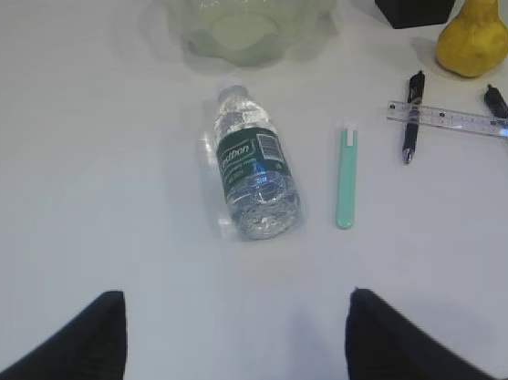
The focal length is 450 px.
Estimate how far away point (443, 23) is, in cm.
58.5
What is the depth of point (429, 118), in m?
0.47
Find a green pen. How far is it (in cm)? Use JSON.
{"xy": [347, 175], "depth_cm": 42.7}
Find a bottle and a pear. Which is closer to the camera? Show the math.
Bottle: pixel (262, 200), depth ≈ 36.1 cm
Pear: pixel (475, 41), depth ≈ 47.8 cm
Depths: 36.1 < 47.8
Closer: bottle
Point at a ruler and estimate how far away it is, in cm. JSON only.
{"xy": [502, 128], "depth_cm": 45.8}
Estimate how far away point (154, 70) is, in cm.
54.0
